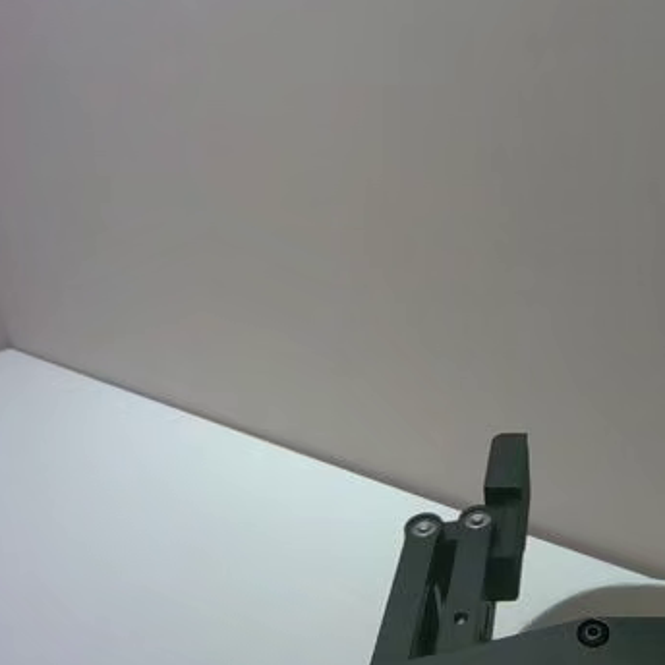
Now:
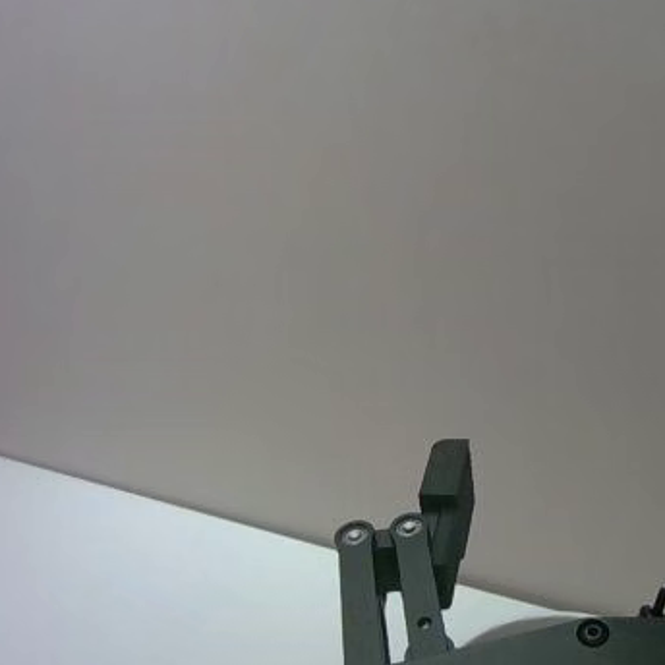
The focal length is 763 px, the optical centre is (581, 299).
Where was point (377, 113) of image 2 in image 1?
[459, 2]
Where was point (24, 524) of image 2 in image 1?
[68, 435]
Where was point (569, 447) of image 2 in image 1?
[651, 395]
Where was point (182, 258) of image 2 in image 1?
[236, 164]
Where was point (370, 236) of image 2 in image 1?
[441, 146]
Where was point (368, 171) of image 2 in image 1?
[444, 70]
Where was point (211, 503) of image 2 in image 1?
[256, 427]
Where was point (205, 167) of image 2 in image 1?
[264, 63]
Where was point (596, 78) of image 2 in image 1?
out of view
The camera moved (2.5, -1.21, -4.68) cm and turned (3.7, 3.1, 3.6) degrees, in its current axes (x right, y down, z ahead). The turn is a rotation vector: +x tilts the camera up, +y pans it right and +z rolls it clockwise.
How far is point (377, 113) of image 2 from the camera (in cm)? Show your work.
In image 1: (459, 2)
Lens distortion: small
Without the rotation = (459, 2) rotated by (-3.7, -3.1, -3.6) degrees = (403, 64)
Shift in y = 64 − 113 = -49 px
Pixels from centre = 64 − 299 = -235 px
Depth = (focal length × move down − pixels from centre × move ahead) / shift = (763 × (-1.21) − (-235) × (-4.68)) / (-49) = (-923.23 − 1099.8) / (-49) = -2023.03 / (-49) = 41.3 cm
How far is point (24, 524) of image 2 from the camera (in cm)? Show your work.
In image 1: (68, 435)
Lens distortion: too large to triangulate
Depth ≈ 61.4 cm
